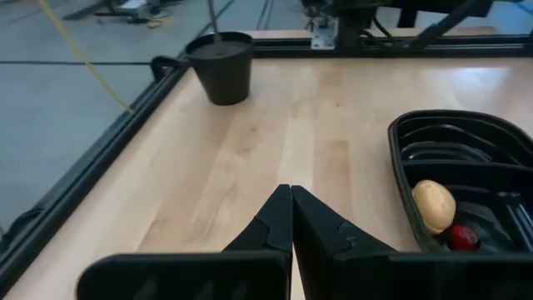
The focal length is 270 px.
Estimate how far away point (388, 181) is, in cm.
34.1
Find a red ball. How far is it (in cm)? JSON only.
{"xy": [465, 241], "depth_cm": 25.3}
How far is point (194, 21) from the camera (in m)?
3.67
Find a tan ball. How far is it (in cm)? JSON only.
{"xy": [434, 198], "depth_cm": 27.1}
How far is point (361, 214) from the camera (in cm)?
30.9
